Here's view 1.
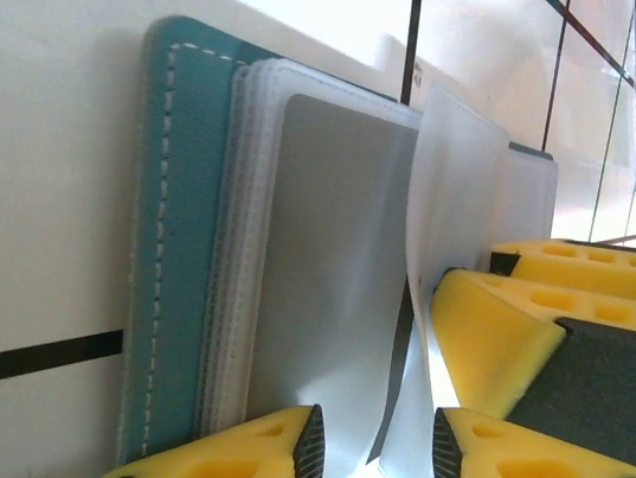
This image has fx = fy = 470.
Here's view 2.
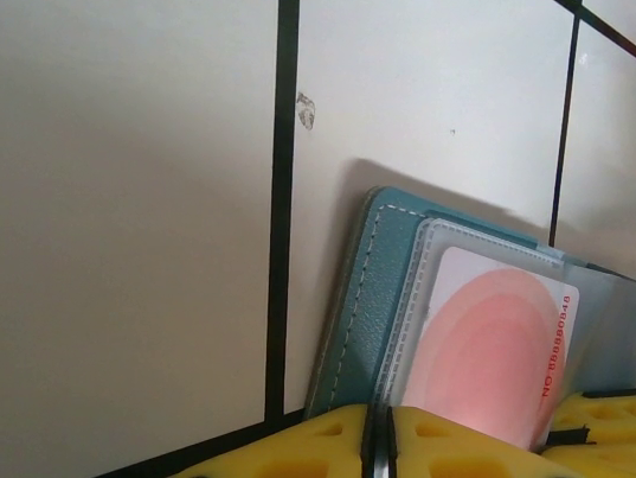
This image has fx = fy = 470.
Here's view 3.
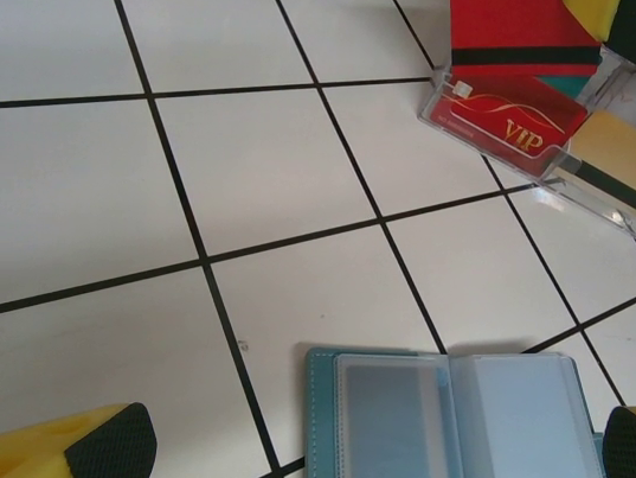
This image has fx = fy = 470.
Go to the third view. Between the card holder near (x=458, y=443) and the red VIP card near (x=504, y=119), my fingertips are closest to the card holder.
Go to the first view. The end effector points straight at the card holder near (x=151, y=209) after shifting 4 centimeters to the left and 5 centimeters up.
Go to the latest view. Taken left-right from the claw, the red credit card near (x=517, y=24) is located 8 centimeters to the right.
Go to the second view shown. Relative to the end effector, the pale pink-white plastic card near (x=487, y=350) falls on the right.
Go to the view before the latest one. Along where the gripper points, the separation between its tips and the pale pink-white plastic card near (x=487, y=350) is 2 centimeters.
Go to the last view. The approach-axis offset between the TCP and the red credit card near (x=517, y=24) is 23 centimeters.
